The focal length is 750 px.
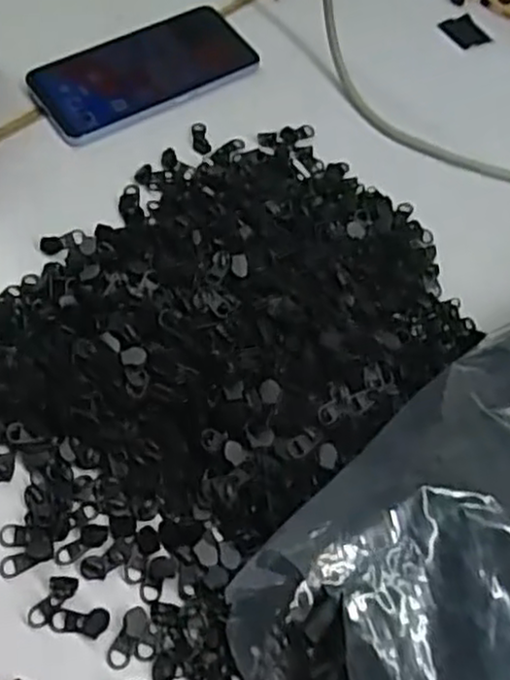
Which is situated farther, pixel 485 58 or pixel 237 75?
pixel 485 58

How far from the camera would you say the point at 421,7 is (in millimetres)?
603

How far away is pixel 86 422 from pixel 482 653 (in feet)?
0.689

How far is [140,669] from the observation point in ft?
1.178

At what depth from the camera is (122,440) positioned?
395 mm

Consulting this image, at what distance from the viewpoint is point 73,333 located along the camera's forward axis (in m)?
0.404

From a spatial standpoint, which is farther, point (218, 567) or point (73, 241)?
point (73, 241)

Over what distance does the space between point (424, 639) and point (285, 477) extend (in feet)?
0.352

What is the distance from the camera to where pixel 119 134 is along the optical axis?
0.507 metres

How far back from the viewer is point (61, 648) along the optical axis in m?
0.359

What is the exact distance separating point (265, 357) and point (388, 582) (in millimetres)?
131

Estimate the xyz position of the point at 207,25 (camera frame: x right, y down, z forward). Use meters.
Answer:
(-0.036, -0.237, 0.549)

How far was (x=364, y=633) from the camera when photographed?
0.299 meters

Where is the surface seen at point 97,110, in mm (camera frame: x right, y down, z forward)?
(-110, -160, 507)

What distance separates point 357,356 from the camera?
416mm

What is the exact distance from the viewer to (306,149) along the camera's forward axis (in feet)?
1.703

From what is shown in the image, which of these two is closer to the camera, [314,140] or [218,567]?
[218,567]

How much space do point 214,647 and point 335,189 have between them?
29.1cm

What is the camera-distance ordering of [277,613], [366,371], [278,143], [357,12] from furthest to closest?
[357,12]
[278,143]
[366,371]
[277,613]

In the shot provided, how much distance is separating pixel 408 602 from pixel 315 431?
0.359 feet

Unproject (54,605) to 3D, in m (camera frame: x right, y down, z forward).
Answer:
(-0.095, 0.126, 0.364)

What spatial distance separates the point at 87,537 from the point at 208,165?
0.248 metres

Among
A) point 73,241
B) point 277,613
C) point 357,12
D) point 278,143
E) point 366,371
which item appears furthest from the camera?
point 357,12
